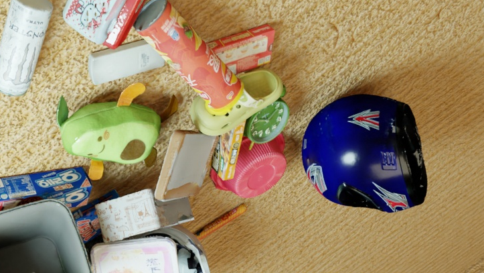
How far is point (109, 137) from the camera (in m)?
1.042
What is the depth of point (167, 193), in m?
1.109
